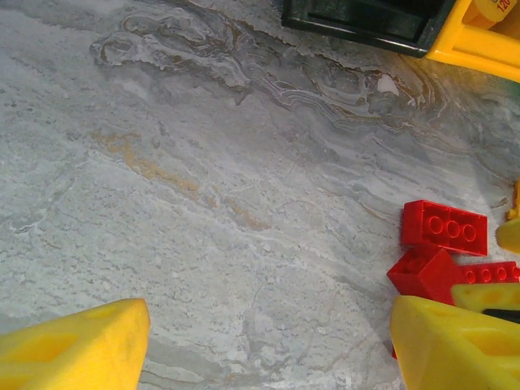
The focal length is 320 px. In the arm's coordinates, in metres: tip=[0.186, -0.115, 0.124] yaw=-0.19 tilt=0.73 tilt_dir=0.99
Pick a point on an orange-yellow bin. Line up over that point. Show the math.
Orange-yellow bin: at (479, 45)
Spot straight below the gripper: (210, 289)
Error right in the image: about 0.201 m
Error up in the image: about 0.186 m
Image right, in the arm's axes = (cos(yaw), sin(yaw)) = (cos(-0.19), sin(-0.19)) = (0.982, -0.189)
Image up, in the arm's axes = (-sin(yaw), cos(yaw)) = (0.189, 0.982)
Move = error right * image right + error up * image up = 0.201 * (0.982, -0.189) + 0.186 * (0.189, 0.982) = (0.233, 0.145) m
Target = tip + move = (0.186, -0.115) + (0.233, 0.145) = (0.419, 0.030) m
Length of the move = sqrt(0.233^2 + 0.145^2) = 0.274 m
Lined up already (within 0.02 m)? 0.274 >= 0.02, so no
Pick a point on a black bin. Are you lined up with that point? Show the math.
Black bin: at (357, 20)
Spot straight below the gripper: (210, 289)
Error right in the image: about 0.093 m
Error up in the image: about 0.185 m
Image right, in the arm's axes = (cos(yaw), sin(yaw)) = (cos(-0.19), sin(-0.19)) = (0.982, -0.189)
Image up, in the arm's axes = (-sin(yaw), cos(yaw)) = (0.189, 0.982)
Move = error right * image right + error up * image up = 0.093 * (0.982, -0.189) + 0.185 * (0.189, 0.982) = (0.126, 0.164) m
Target = tip + move = (0.186, -0.115) + (0.126, 0.164) = (0.312, 0.049) m
Length of the move = sqrt(0.126^2 + 0.164^2) = 0.207 m
Lined up (within 0.02 m)? 0.207 >= 0.02, so no
